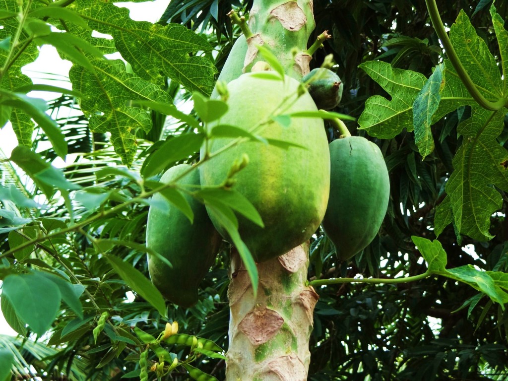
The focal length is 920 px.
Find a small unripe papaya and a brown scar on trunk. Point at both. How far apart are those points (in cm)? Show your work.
Small unripe papaya: at (181, 243), depth ≈ 124.3 cm
Brown scar on trunk: at (261, 325), depth ≈ 121.1 cm
Gap across the image ≈ 15.2 cm
Depth gap = 124.3 - 121.1 = 3.2 cm
Distance = √(gap across the image² + depth gap²) = √(15.2² + 3.2²) = 15.5 cm
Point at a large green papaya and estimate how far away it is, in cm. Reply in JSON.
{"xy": [273, 164], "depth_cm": 110.5}
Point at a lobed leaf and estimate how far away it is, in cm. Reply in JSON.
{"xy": [395, 108], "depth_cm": 154.1}
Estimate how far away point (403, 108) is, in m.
1.543
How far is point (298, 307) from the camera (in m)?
1.231
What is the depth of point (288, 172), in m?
1.110
